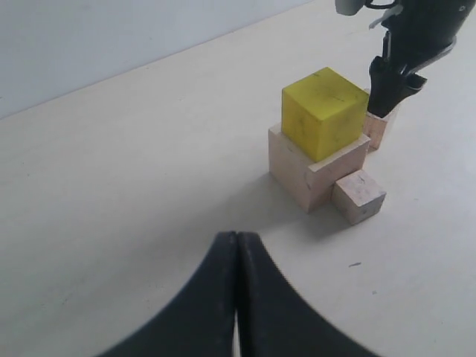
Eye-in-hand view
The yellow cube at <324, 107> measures 3.5 inches across.
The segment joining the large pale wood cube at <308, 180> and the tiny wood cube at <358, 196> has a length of 2.3 inches.
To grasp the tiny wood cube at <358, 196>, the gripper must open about 2.0 inches.
